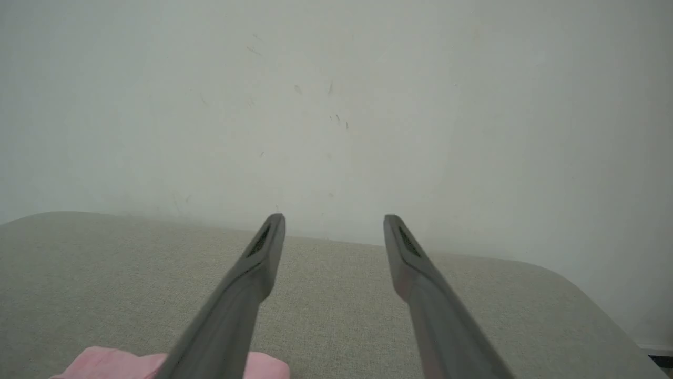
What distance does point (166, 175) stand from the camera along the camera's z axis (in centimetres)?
61.4

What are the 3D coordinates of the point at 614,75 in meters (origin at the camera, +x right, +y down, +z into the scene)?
(0.461, -0.188, 0.398)

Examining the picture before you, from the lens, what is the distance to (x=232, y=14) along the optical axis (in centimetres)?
46.2

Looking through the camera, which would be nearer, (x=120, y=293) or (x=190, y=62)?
(x=120, y=293)

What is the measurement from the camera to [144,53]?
0.51 m

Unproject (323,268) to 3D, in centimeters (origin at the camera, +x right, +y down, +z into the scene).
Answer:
(-1.5, 11.7, 38.2)

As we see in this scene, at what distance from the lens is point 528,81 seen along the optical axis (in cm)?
42.6

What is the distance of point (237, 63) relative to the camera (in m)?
0.49

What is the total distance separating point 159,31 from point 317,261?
530mm

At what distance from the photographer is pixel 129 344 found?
246 mm

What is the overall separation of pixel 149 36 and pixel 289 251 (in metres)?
0.50

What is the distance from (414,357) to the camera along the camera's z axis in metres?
0.26

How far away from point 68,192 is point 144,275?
23.50 inches

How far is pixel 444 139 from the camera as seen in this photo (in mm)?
484

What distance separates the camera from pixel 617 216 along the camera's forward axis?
485mm

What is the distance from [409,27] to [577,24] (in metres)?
0.26

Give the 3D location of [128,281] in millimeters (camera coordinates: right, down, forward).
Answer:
(-261, 118, 325)

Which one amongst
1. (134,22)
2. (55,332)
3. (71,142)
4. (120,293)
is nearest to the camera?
(55,332)

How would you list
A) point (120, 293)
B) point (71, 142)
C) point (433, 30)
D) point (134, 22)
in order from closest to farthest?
1. point (120, 293)
2. point (433, 30)
3. point (134, 22)
4. point (71, 142)

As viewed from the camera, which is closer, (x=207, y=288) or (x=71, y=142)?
(x=207, y=288)

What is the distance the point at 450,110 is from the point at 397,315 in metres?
0.36

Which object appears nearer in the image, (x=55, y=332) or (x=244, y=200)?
(x=55, y=332)

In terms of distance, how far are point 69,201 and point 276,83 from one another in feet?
2.29
